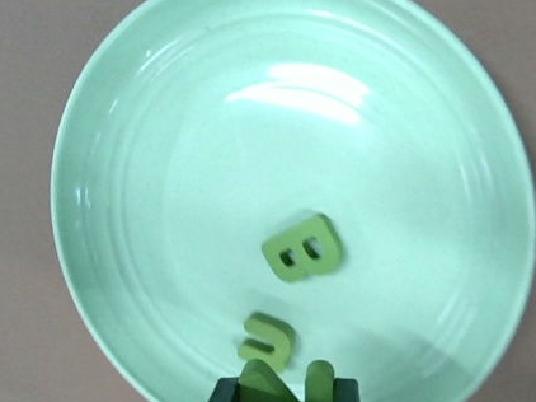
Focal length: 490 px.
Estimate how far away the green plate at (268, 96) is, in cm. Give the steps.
True size ≈ 19.4 cm
Edge pixels: (53, 181), (533, 209)
Size in pixels = sqrt((533 - 53)^2 + (209 - 181)^2) = 481 px
Depth = focal length * true size / size in pixels = 490 * 19.4 / 481 = 19.8 cm
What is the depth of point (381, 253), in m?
0.21
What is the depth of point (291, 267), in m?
0.21
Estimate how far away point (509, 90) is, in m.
0.18
